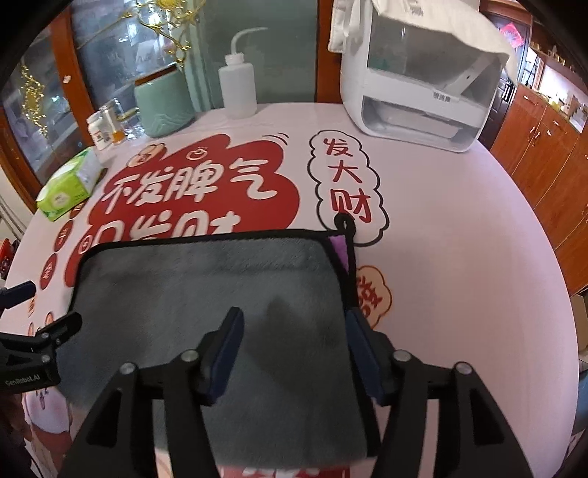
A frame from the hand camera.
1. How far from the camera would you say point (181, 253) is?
192 mm
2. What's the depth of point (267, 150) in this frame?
291 mm
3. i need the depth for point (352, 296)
167 mm
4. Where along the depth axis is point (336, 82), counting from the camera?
369 mm
